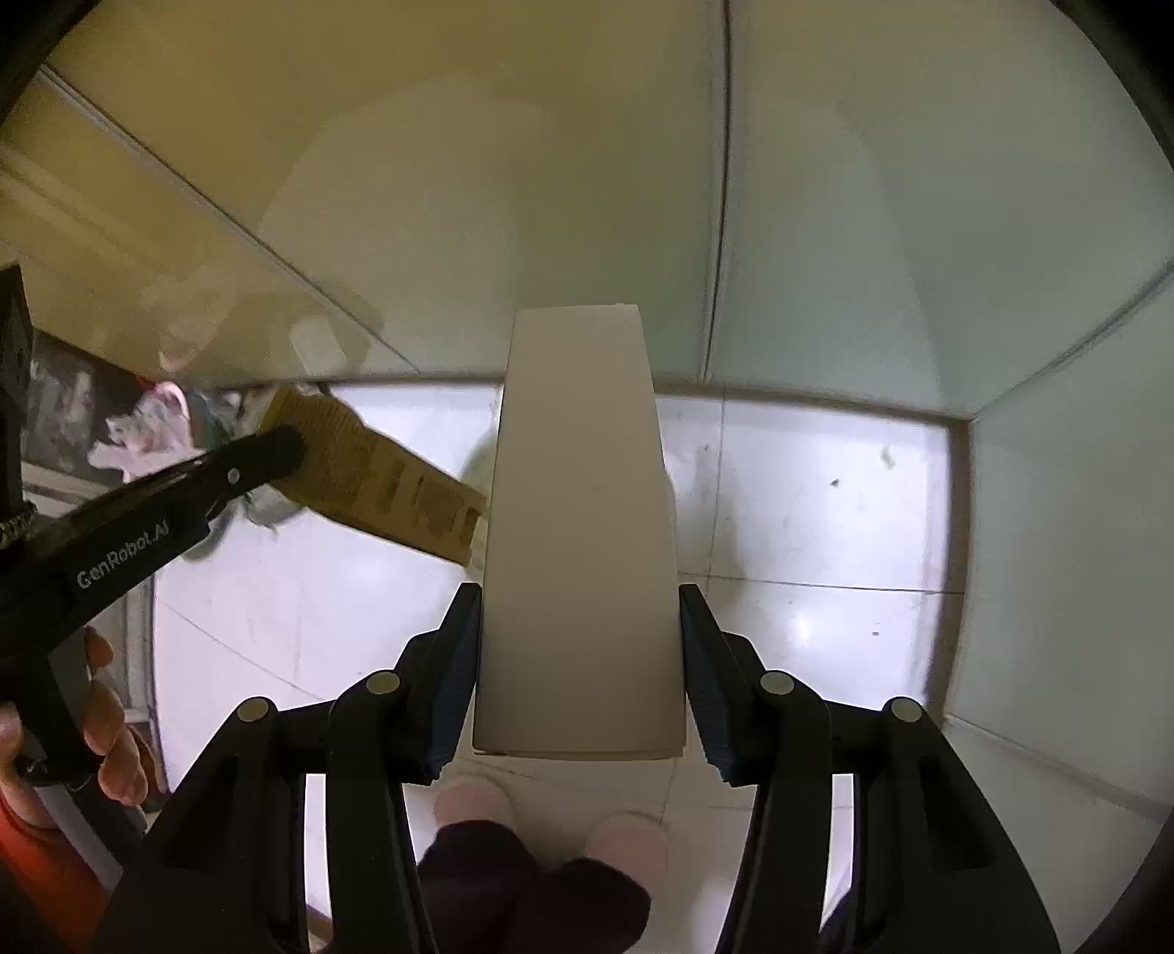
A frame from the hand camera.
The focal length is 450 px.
The z-distance from the camera to the white box @ (580, 529) is 116 millimeters.
For the white box @ (580, 529), the width is 49 millimeters.
